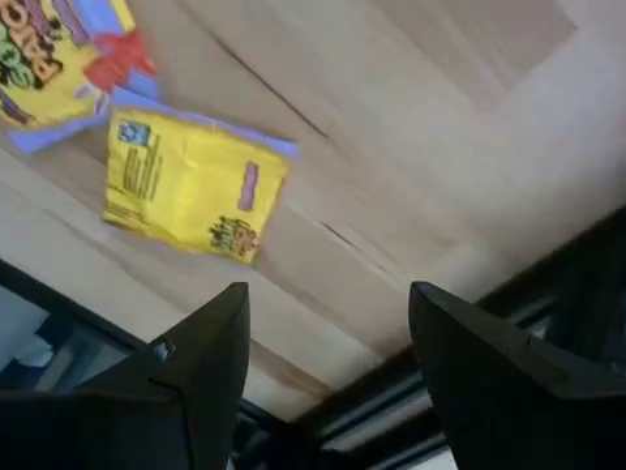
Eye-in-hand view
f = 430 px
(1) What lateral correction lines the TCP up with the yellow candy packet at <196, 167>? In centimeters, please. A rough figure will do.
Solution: Left 6 cm
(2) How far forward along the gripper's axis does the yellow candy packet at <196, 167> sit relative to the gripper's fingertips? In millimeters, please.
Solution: Approx. 93 mm
